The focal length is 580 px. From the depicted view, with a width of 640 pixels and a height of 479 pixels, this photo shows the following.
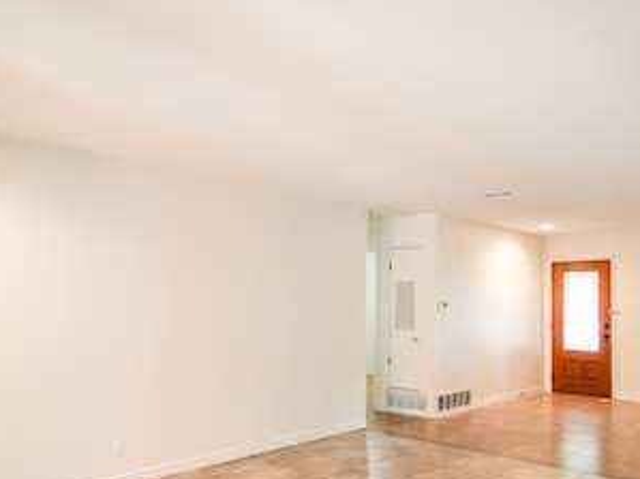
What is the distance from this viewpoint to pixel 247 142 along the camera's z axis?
4156mm

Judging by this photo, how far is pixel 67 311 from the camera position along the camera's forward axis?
4.44 m

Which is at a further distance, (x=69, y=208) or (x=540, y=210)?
(x=540, y=210)

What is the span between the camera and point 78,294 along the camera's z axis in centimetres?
450

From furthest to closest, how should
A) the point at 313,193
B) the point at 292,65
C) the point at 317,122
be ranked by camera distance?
the point at 313,193 > the point at 317,122 > the point at 292,65

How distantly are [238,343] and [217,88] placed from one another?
2865mm

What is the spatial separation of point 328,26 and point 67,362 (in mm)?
3281

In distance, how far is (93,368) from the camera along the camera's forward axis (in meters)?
4.51

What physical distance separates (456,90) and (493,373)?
19.5 feet

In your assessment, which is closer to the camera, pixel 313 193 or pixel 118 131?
pixel 118 131

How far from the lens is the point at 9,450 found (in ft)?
13.4

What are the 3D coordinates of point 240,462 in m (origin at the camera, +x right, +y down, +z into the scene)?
(-0.71, 2.09, 5.19)

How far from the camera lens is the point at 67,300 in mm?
4446

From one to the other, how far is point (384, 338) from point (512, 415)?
77.2 inches

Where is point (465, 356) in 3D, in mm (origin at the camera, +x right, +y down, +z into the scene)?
(2002, 1617, 7565)

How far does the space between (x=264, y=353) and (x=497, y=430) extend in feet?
9.38

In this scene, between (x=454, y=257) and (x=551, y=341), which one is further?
(x=551, y=341)

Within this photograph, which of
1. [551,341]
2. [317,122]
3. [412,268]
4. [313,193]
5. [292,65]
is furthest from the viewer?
[551,341]

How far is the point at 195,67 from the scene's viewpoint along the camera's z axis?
2.90 m

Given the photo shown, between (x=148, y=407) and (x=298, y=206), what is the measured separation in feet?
8.05

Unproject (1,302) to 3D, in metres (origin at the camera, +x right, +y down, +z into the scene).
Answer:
(-2.18, 0.47, 4.15)

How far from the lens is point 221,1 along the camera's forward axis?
2282 mm

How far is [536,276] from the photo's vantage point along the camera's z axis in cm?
904
